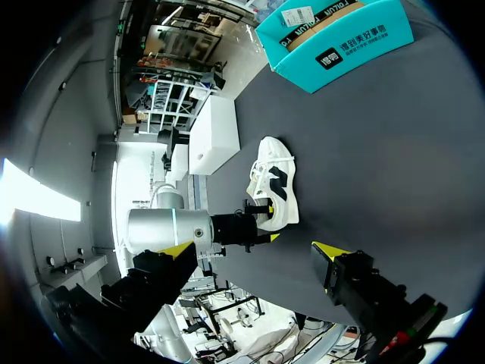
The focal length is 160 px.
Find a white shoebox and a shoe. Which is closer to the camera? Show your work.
White shoebox: pixel (214, 136), depth ≈ 63.2 cm
Shoe: pixel (271, 174), depth ≈ 43.3 cm
Compare the depths: 43.3 < 63.2
Answer: shoe
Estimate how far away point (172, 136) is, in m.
3.291
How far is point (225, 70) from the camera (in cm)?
279.0
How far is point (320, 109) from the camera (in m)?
0.373
